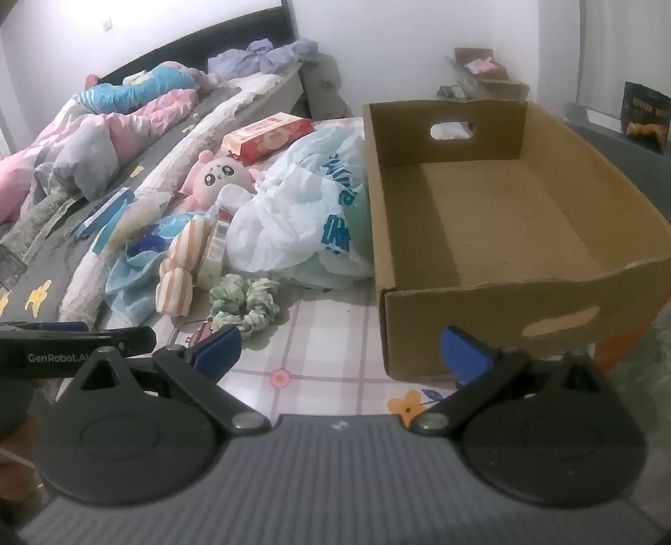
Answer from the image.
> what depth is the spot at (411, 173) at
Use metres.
Around 0.505m.
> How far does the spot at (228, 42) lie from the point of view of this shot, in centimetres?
Looks like 162.7cm.
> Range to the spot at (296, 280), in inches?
About 13.6in.
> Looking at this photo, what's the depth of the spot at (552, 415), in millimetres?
That's 50mm.
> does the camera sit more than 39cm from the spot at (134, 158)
yes
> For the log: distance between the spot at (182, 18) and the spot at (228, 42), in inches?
approx 20.8in
